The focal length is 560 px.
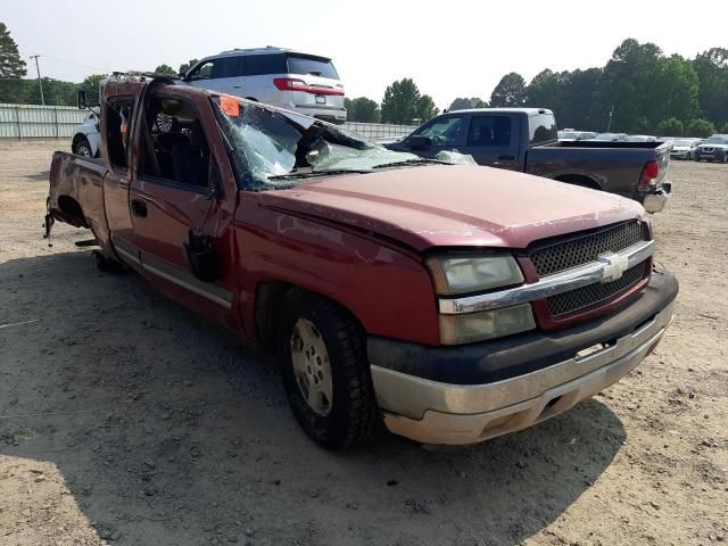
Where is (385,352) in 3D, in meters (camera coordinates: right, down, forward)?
(0.09, 0.32, 2.29)

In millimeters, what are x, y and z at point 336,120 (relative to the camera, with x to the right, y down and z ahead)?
(-635, -3486, 12727)

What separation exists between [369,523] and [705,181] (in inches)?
850

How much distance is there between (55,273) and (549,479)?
5.34 metres

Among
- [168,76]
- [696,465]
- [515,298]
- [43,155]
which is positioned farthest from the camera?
[43,155]

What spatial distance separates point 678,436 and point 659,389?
56 centimetres

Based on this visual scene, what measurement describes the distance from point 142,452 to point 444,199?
6.52 ft

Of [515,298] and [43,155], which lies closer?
[515,298]

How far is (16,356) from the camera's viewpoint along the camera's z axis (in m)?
3.88

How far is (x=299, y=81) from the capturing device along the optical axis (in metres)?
12.1

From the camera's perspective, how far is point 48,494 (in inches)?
99.5

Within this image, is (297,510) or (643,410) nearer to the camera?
(297,510)

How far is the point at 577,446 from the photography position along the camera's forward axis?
2.93 metres

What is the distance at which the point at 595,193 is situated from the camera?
3184 mm

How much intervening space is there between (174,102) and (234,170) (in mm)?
1050

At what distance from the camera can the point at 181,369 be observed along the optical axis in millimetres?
3803

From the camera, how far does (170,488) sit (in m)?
2.58

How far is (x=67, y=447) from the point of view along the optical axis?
288cm

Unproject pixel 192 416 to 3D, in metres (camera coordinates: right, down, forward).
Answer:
(-0.98, 0.82, 3.20)

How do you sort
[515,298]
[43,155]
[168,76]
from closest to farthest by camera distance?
1. [515,298]
2. [168,76]
3. [43,155]

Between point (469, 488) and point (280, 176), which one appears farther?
point (280, 176)

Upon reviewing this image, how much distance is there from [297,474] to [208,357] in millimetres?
1550

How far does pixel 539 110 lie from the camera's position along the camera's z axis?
28.2 ft
